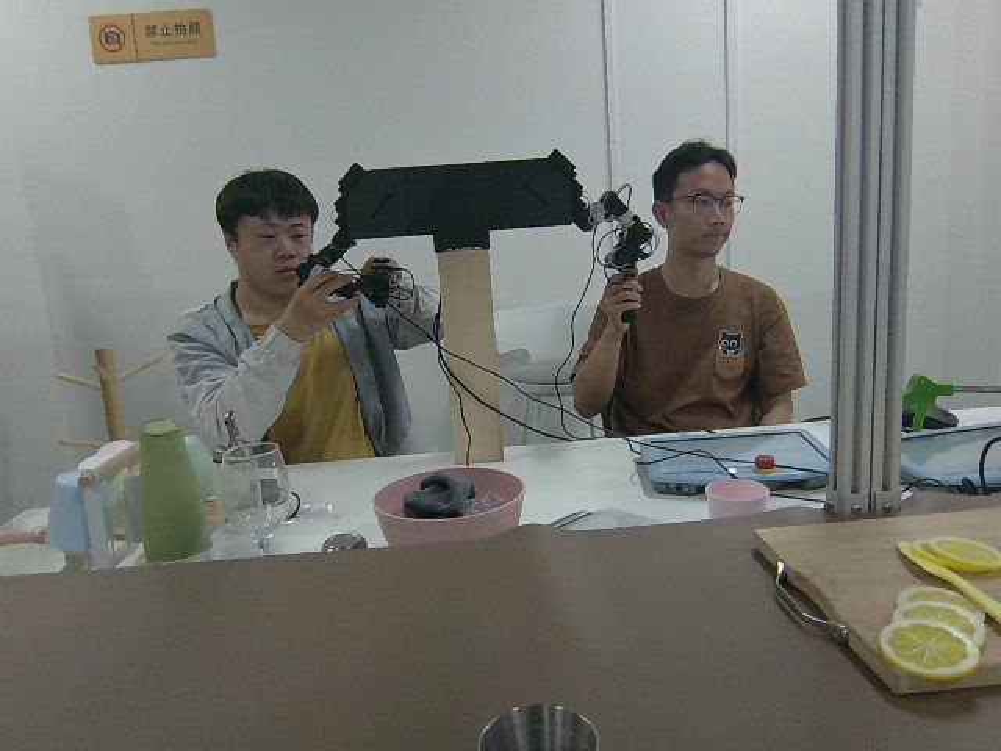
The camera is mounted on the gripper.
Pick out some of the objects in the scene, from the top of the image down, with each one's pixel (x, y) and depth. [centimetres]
- gray cloth: [221, 366]; 139.6 cm
- blue tray: [945, 457]; 112.7 cm
- blue tray: [674, 463]; 117.8 cm
- light blue cup: [132, 482]; 88.4 cm
- gray cloth: [440, 495]; 90.6 cm
- clear wine glass: [255, 496]; 84.0 cm
- pink cup: [726, 498]; 93.2 cm
- green cup: [175, 526]; 79.8 cm
- pink bowl: [396, 528]; 85.4 cm
- light blue cup: [68, 531]; 87.8 cm
- lemon slice: [956, 553]; 59.6 cm
- wooden cutting board: [853, 571]; 60.0 cm
- lemon slice: [923, 593]; 55.0 cm
- yellow knife: [983, 600]; 52.6 cm
- lemon slice: [956, 617]; 50.8 cm
- lemon slice: [920, 648]; 47.9 cm

